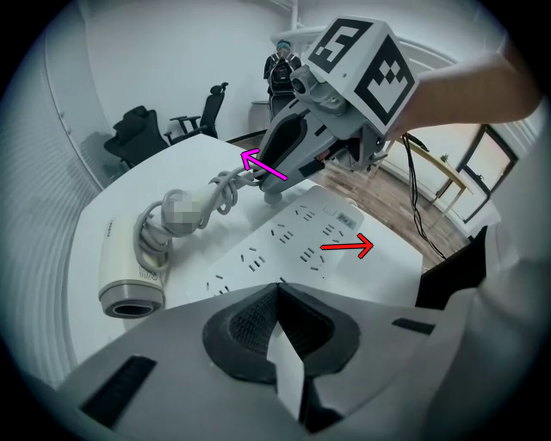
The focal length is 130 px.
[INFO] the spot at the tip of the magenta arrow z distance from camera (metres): 0.328
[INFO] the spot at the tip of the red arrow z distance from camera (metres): 0.194
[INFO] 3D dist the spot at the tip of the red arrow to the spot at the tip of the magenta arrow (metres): 0.363
